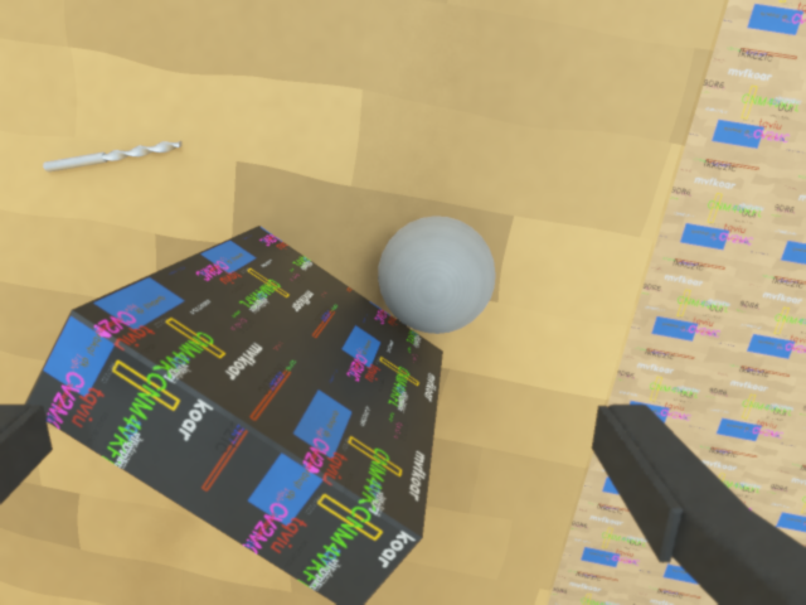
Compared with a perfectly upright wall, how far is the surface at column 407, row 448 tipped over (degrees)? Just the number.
0

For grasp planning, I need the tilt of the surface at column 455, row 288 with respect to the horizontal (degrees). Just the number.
21

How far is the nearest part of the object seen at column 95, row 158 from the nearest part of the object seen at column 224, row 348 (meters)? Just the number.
0.039

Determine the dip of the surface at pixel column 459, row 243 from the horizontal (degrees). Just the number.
52

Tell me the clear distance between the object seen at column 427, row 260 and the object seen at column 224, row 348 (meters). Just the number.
0.008

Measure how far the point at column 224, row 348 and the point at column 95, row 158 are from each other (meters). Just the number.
0.125

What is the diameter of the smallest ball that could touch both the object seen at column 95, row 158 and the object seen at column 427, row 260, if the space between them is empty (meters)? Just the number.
0.085

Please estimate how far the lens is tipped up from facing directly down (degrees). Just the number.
18

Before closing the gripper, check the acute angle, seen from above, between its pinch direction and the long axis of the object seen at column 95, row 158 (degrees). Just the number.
10

